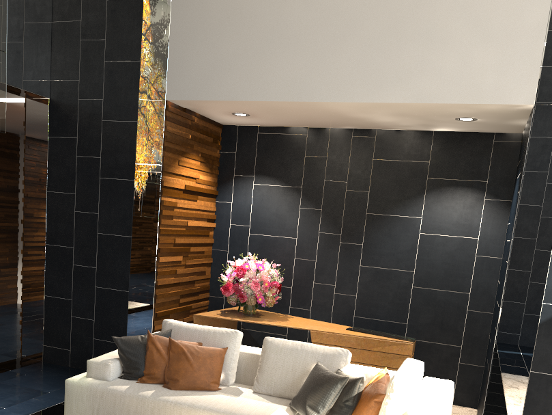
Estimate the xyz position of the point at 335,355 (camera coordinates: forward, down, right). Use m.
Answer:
(4.33, 1.10, 0.45)

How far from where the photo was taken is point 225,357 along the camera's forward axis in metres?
4.55

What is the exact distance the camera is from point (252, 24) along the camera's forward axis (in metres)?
5.65

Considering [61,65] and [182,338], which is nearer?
[182,338]

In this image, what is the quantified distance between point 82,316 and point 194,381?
234cm

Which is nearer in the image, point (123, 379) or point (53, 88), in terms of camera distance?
point (123, 379)

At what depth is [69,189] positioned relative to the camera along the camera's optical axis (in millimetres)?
6217

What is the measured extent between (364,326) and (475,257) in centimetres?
135

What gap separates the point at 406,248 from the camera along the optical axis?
636 centimetres

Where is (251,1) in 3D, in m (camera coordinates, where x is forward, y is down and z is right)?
(5.66, -1.77, -0.23)

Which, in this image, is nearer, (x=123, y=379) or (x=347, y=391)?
(x=347, y=391)

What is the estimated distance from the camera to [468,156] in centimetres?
623

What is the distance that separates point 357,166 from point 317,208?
61cm

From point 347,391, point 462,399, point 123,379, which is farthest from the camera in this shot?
point 462,399

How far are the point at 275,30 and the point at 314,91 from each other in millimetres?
647

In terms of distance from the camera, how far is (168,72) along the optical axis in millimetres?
5897

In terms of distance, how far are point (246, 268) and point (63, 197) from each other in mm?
2082

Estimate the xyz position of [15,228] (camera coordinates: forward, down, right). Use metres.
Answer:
(9.82, 0.33, -4.37)

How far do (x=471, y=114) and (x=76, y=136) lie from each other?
3.80 metres

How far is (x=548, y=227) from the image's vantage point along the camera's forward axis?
15.6 ft

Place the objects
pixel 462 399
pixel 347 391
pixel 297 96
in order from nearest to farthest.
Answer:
pixel 347 391 → pixel 297 96 → pixel 462 399

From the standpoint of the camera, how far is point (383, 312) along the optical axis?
6386mm

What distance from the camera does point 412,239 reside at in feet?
20.8
